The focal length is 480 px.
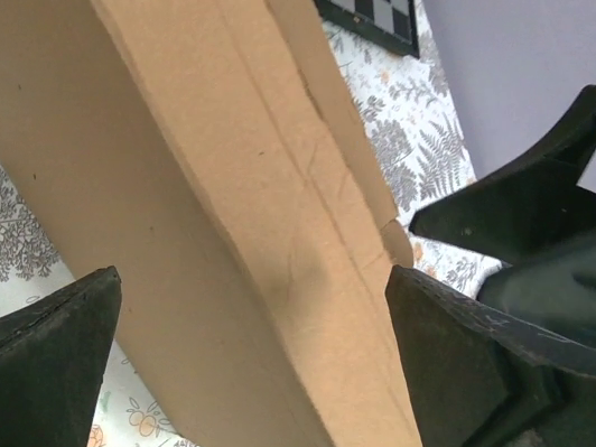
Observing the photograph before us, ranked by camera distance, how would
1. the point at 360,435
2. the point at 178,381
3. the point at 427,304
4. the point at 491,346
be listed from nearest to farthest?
the point at 491,346 → the point at 427,304 → the point at 360,435 → the point at 178,381

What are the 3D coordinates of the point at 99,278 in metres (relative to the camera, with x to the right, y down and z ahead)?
(-0.054, 0.015, 0.127)

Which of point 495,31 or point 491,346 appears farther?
point 495,31

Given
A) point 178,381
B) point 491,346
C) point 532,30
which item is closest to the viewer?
point 491,346

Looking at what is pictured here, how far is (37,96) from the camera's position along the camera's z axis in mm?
179

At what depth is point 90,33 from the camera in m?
0.13

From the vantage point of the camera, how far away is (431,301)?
0.12 metres

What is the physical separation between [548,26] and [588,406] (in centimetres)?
65.6

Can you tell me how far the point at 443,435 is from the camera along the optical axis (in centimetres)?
10.9

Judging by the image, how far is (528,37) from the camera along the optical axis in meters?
0.62

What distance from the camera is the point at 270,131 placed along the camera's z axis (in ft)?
0.52

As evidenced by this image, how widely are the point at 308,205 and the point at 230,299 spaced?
0.04m

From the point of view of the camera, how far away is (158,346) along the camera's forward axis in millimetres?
245

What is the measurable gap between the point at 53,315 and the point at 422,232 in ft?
0.65

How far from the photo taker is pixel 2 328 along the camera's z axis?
89 mm

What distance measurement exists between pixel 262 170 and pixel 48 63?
0.08 meters

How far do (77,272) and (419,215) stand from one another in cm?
19.5

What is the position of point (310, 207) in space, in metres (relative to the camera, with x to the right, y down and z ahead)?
(0.004, -0.005, 0.167)

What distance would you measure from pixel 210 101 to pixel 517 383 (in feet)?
0.36

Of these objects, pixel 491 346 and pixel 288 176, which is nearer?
pixel 491 346

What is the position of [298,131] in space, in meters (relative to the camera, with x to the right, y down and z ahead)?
(0.000, -0.031, 0.165)

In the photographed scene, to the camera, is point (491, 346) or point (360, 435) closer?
point (491, 346)

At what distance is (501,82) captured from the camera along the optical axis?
0.66 metres
